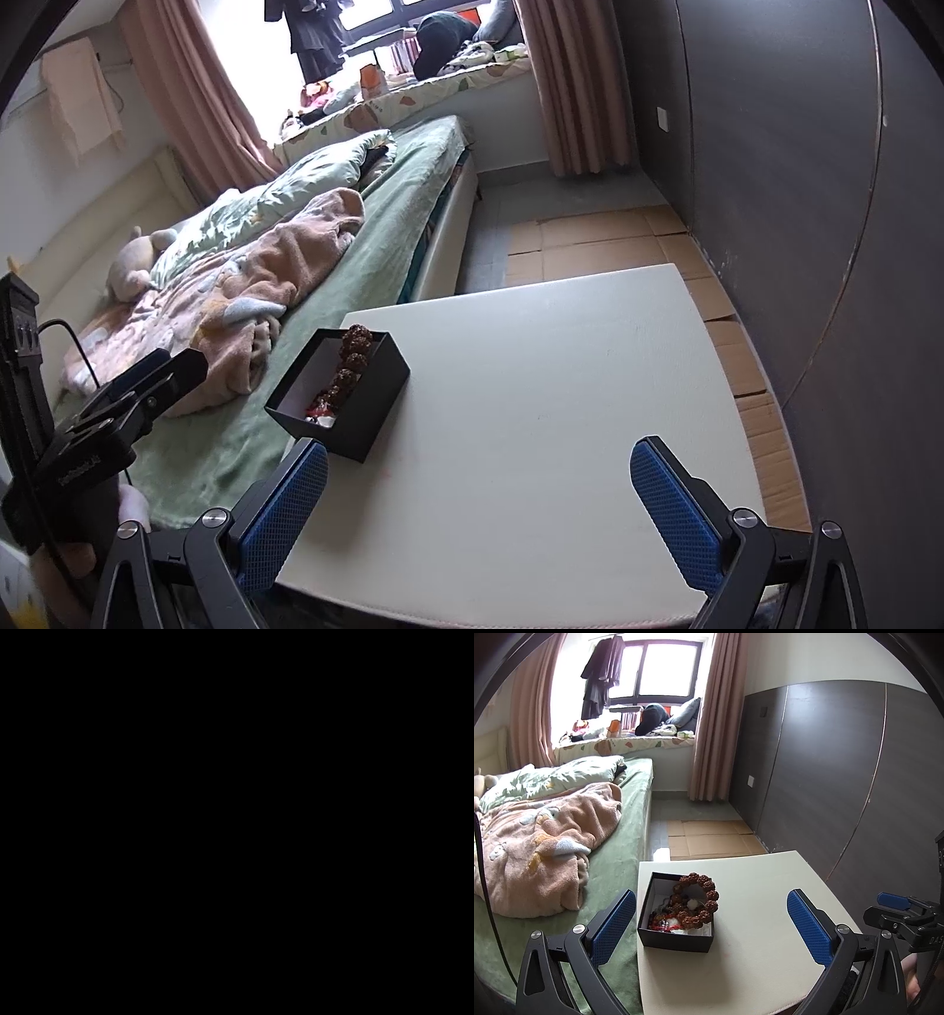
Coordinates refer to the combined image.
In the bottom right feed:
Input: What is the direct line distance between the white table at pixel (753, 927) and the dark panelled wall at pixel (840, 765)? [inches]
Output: That's roughly 30.4 in.
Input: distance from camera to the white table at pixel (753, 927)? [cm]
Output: 29.0 cm.
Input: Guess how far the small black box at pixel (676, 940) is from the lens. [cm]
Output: The camera is 21.4 cm from the small black box at pixel (676, 940).
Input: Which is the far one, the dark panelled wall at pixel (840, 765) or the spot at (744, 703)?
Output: the spot at (744, 703)
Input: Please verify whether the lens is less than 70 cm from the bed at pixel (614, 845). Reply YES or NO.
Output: YES.
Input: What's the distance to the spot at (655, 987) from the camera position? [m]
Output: Its depth is about 0.176 m.
